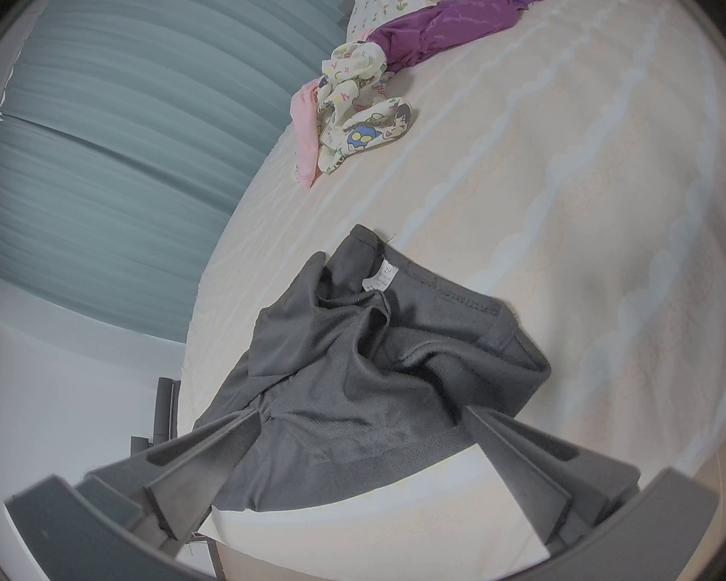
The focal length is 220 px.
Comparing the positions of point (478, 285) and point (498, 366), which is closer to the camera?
point (498, 366)

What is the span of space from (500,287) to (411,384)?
0.071m

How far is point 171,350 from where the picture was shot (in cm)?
187.1

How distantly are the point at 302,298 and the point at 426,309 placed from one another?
108mm

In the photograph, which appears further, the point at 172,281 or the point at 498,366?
the point at 172,281

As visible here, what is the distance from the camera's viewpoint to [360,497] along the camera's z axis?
11.2 cm

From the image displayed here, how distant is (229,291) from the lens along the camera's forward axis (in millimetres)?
524

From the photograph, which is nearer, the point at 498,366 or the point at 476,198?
the point at 498,366

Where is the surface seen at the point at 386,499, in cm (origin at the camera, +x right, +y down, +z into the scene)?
(1.6, 12.8, 10.3)

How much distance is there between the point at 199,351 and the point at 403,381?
31.78 inches

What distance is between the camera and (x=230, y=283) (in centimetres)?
54.4

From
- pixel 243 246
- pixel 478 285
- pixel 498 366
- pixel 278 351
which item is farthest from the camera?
pixel 243 246

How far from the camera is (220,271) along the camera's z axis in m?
0.755

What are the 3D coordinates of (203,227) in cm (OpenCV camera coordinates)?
(-119.8, -48.4, 141.3)

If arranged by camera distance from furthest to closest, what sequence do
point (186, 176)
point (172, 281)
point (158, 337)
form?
point (158, 337)
point (172, 281)
point (186, 176)

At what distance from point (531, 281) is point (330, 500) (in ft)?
0.634

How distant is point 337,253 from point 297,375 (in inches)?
4.43

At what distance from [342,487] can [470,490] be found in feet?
0.283

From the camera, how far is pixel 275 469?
169 millimetres

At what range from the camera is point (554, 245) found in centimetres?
9.5

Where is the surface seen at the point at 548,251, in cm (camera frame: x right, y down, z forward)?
(9.7, -2.1, 9.7)

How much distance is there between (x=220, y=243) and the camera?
1070 millimetres

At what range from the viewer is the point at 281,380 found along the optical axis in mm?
202
